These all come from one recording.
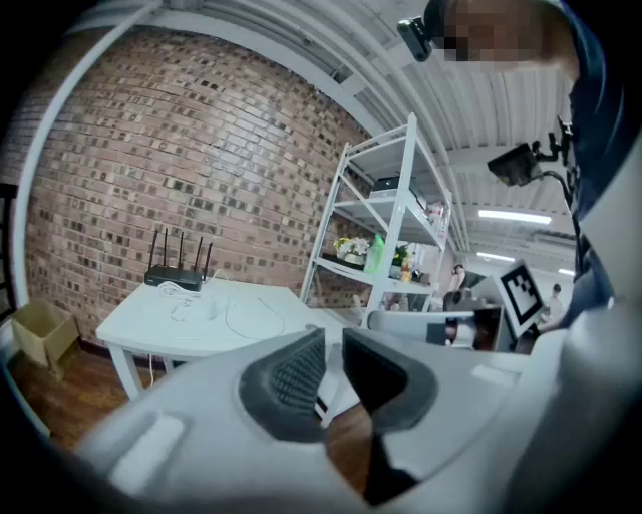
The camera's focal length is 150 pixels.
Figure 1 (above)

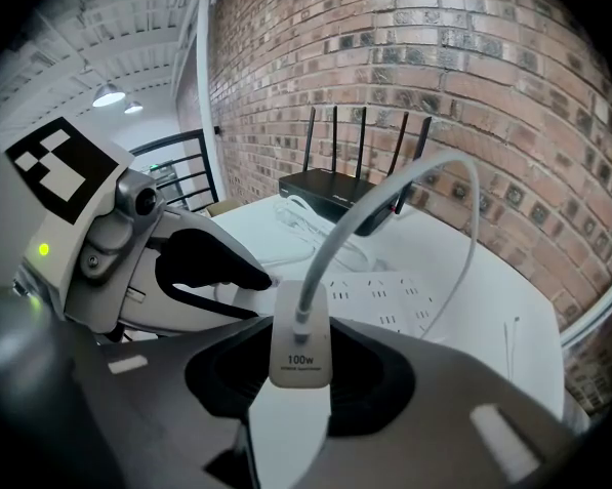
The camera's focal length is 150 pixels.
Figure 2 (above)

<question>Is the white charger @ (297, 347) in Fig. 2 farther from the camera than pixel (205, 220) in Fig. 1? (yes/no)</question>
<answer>No</answer>
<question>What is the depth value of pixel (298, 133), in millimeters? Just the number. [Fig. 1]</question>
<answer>865</answer>
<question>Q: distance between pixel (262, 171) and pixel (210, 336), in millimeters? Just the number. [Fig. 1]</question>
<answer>878</answer>
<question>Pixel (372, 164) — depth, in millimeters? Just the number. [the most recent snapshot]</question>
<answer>413</answer>
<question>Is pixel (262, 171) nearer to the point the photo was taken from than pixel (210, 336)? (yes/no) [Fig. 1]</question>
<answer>No</answer>
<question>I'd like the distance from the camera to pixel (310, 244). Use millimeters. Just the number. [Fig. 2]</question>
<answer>240</answer>
